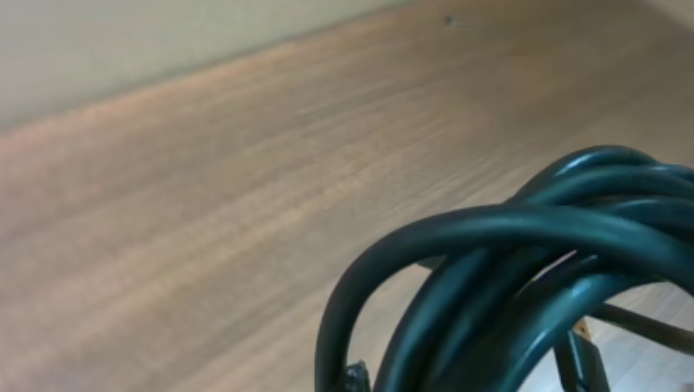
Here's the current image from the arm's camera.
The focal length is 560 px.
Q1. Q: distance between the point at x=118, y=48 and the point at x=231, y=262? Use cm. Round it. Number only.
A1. 19

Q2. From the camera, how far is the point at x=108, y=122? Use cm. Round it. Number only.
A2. 43

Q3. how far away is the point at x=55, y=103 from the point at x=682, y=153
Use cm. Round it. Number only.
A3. 57

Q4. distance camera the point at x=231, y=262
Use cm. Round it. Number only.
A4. 37

